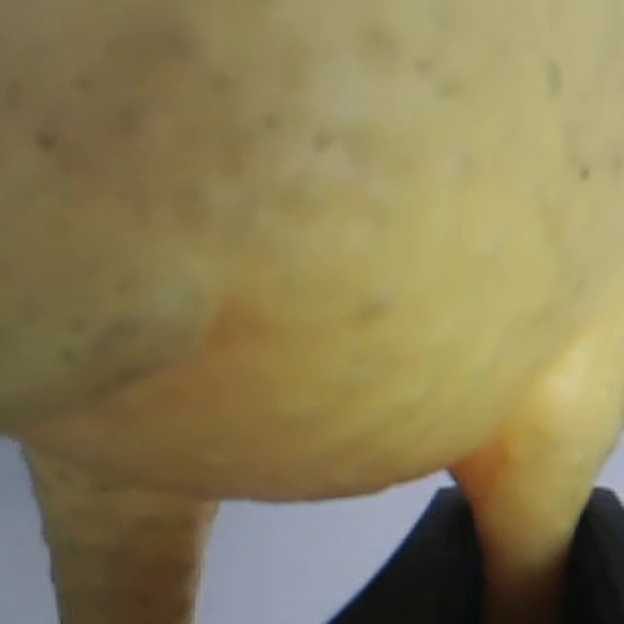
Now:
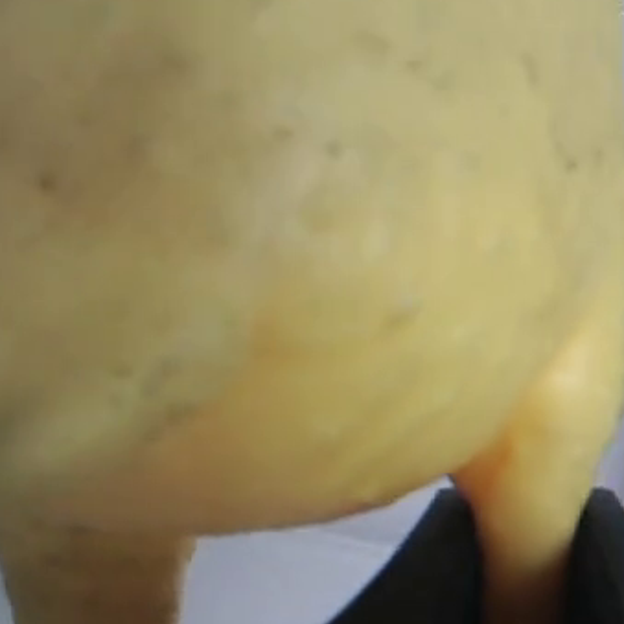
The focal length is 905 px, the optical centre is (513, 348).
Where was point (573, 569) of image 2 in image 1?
on the gripper
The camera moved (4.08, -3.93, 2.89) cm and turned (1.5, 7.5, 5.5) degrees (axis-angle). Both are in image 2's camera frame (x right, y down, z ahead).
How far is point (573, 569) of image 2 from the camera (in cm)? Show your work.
In image 1: it moves with the camera, so can't triangulate
Depth by eye: about 10.3 cm
